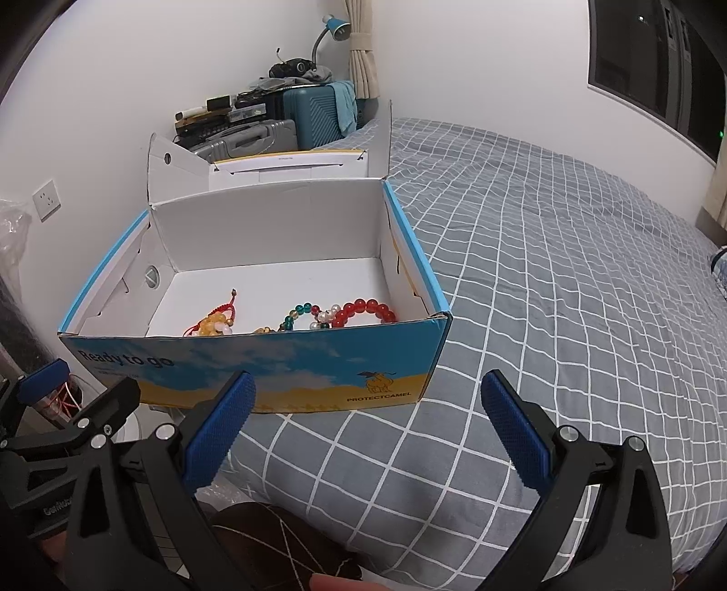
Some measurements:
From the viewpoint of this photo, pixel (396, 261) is 28.6 centimetres away.
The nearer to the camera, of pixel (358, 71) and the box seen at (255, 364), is the box seen at (255, 364).
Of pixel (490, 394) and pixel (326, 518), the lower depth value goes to pixel (490, 394).
